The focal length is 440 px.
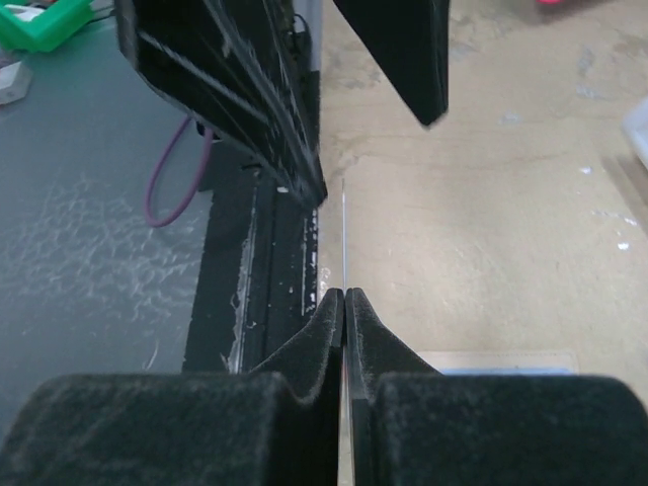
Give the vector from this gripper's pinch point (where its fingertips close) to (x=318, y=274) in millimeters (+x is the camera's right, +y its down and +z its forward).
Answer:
(-11, 9, 220)

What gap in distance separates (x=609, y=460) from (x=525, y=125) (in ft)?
1.31

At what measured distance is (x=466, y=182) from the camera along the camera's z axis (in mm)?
367

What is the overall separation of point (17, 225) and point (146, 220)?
0.613 ft

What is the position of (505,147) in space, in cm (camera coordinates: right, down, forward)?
(15.7, -8.3, 37.2)

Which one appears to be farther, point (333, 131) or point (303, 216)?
point (333, 131)

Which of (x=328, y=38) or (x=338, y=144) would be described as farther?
(x=328, y=38)

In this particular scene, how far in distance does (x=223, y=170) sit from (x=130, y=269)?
0.436 ft

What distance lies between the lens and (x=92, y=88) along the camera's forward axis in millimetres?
631

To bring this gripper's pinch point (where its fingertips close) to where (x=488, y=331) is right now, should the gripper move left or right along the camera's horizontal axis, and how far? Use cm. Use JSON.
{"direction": "right", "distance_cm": 10.8}

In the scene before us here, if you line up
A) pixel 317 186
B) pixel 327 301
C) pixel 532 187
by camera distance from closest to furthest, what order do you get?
pixel 327 301, pixel 317 186, pixel 532 187

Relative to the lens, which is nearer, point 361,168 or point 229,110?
point 229,110

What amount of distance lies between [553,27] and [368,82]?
19.1 centimetres

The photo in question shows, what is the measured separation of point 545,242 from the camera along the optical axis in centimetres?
31.9

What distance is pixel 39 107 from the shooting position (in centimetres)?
65.2

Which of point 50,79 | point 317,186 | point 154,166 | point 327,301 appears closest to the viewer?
point 327,301

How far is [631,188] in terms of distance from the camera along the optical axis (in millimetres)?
317

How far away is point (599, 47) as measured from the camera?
1.292 feet

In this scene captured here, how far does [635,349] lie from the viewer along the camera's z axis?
0.866ft

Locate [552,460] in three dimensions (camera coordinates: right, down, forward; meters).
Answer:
(0.016, 0.015, 0.029)

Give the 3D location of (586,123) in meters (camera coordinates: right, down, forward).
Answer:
(0.222, -0.101, 0.358)

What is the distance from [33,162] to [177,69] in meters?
0.53

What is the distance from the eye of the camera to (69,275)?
45.6 cm

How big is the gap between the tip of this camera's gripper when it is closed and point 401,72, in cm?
10.2

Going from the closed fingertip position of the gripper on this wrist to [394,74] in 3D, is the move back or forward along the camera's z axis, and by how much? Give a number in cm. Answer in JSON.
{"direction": "forward", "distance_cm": 4.2}

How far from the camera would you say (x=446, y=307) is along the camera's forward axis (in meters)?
0.32

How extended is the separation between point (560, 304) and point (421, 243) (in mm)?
111
